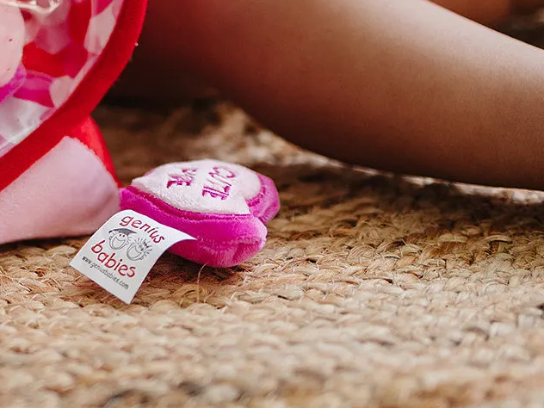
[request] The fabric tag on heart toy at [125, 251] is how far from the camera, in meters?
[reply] 0.542
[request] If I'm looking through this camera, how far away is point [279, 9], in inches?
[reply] 24.0
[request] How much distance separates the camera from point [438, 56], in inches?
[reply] 22.8
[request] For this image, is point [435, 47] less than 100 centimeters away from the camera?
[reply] yes
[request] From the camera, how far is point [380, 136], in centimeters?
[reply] 59.5
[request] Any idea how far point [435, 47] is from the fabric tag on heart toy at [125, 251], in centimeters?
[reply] 13.0
